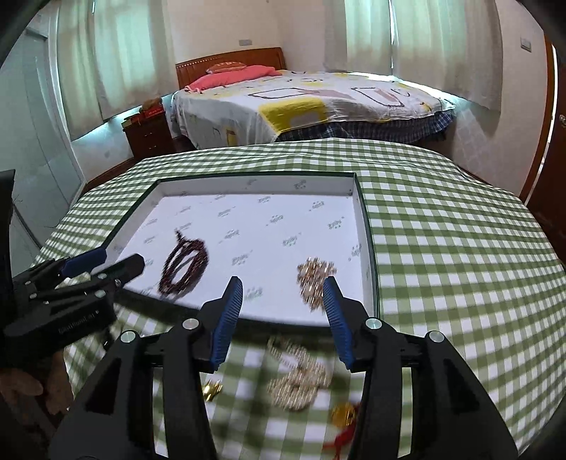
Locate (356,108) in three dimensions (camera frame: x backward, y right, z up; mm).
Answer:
(-661, 262, 428)

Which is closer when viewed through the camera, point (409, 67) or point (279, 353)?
point (279, 353)

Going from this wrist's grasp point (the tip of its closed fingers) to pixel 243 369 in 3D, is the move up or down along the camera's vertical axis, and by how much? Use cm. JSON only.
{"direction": "down", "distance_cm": 7.9}

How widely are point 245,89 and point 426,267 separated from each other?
1.11 m

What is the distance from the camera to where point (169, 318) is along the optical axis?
0.19m

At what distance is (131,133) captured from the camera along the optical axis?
1580 mm

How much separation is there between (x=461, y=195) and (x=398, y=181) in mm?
133

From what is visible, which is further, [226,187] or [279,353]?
[226,187]

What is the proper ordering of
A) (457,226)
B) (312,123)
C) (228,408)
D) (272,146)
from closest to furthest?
1. (228,408)
2. (457,226)
3. (272,146)
4. (312,123)

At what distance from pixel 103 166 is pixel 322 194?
270.9 centimetres

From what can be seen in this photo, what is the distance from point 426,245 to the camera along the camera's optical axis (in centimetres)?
22.3

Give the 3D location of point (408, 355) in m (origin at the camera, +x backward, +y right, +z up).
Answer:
(-0.061, 0.046, -0.047)

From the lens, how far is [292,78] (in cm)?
130.0

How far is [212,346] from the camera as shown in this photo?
0.07 m

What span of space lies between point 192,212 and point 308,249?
0.606ft

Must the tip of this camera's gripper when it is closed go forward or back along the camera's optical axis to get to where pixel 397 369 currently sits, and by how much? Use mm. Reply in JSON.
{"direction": "back", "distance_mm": 78}

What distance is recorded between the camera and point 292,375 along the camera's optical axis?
0.444 ft

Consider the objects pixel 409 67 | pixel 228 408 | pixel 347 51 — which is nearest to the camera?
pixel 228 408

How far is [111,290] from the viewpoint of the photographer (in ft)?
0.36

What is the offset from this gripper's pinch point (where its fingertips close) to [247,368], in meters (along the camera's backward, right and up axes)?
(-0.021, -0.031, -0.078)

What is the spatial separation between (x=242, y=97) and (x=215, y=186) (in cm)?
57.3

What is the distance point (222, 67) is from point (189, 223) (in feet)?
7.34

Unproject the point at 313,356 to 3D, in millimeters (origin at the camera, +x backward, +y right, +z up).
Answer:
(-155, 25, -104)

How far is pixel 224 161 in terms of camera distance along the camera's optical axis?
1.440ft

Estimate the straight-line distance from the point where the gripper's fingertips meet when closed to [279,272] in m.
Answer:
0.09

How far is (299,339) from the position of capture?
0.17 metres
